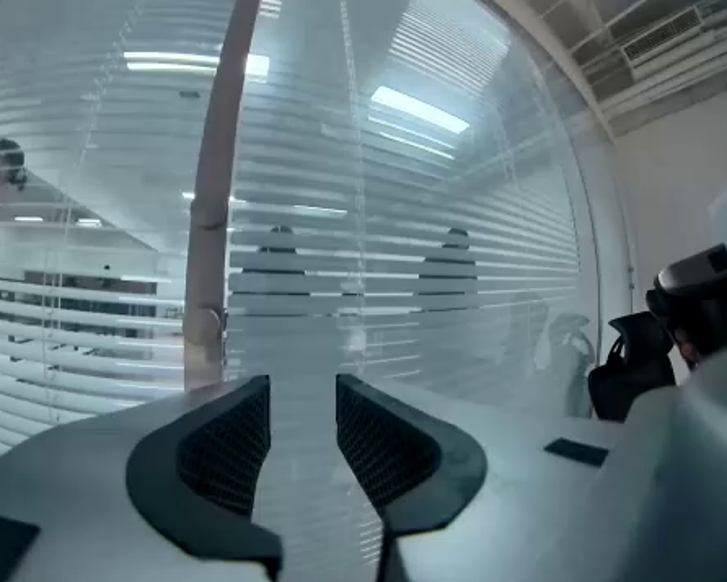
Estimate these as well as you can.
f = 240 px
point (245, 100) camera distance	180mm
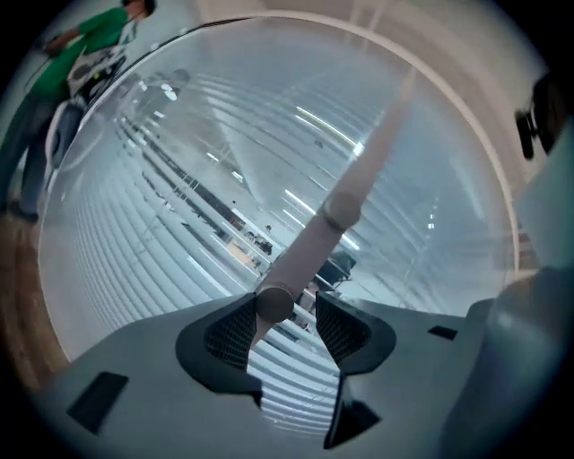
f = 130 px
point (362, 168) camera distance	124mm
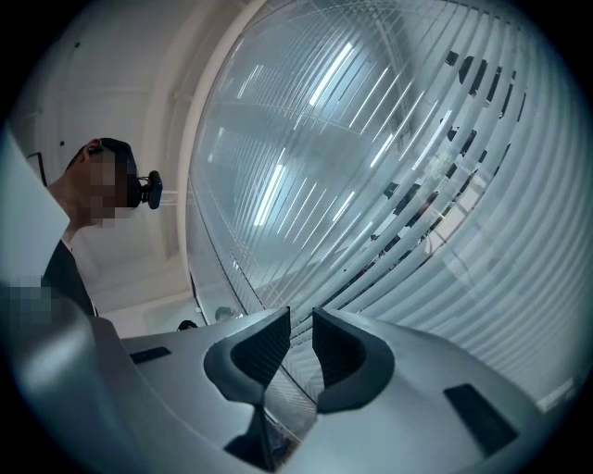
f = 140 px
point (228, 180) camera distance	388mm
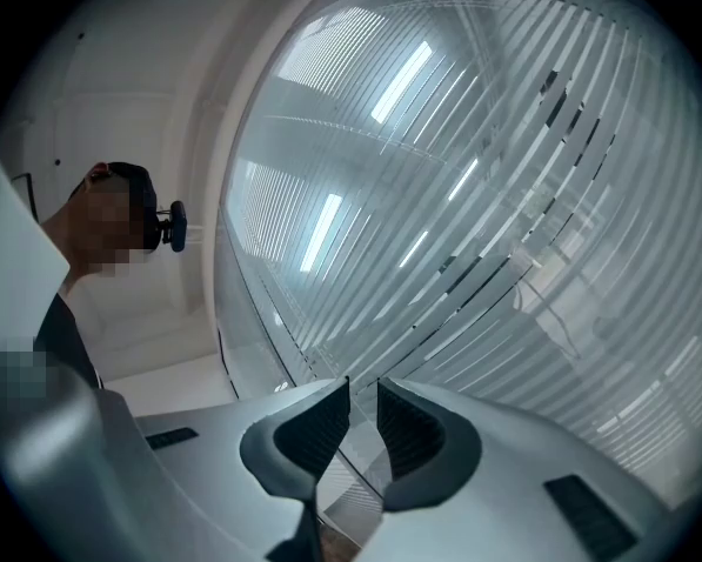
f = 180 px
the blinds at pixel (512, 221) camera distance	121mm
